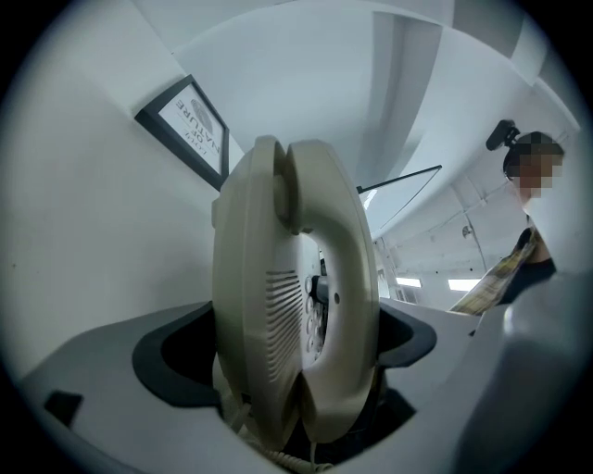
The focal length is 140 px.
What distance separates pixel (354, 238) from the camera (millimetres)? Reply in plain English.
Somewhere near 67 mm.
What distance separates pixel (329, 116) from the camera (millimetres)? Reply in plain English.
Somewhere near 494 mm.
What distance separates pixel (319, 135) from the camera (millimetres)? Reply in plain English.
Somewhere near 585 mm.
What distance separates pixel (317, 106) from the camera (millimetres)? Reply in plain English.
Somewhere near 446 mm.
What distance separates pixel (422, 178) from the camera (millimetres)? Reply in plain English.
Somewhere near 622 mm.
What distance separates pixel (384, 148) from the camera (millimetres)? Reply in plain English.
Somewhere near 694 mm.
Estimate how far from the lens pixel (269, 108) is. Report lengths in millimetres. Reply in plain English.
The camera is 413 mm from pixel (269, 108).
